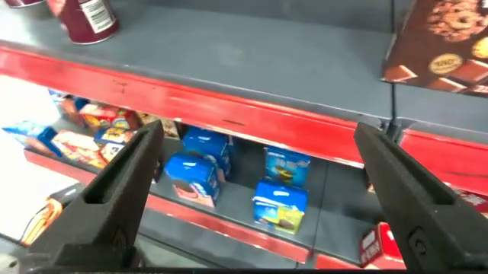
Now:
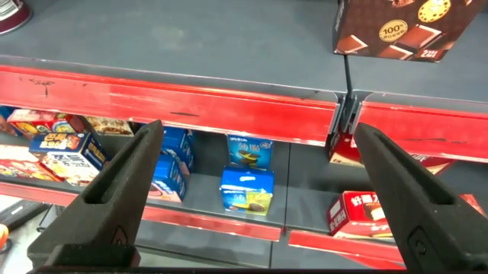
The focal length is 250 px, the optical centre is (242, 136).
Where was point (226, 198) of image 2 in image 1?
[257, 210]
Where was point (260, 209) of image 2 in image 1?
[289, 227]
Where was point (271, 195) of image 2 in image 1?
[302, 213]
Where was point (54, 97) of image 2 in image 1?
[127, 96]
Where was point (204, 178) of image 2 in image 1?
[239, 188]
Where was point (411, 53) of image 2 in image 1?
[464, 87]
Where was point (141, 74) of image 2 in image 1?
[201, 83]
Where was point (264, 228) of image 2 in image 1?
[290, 247]
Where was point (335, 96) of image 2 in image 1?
[378, 121]
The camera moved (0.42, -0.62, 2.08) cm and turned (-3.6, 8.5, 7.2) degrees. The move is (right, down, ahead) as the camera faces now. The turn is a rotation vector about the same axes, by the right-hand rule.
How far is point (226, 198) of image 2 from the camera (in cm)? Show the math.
In image 1: (257, 210)
Lens distortion: small
With the camera's turn undone = (257, 210) rotated by (3.6, -8.5, -7.2) degrees = (228, 193)
Disparity in y = 193 - 198 = -5 px, too small to triangulate
Depth ≈ 53.0 cm
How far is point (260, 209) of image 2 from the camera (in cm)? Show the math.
In image 1: (289, 227)
Lens distortion: small
With the camera's turn undone = (289, 227) rotated by (3.6, -8.5, -7.2) degrees = (260, 204)
Disparity in y = 204 - 209 = -5 px, too small to triangulate
Depth ≈ 55.3 cm
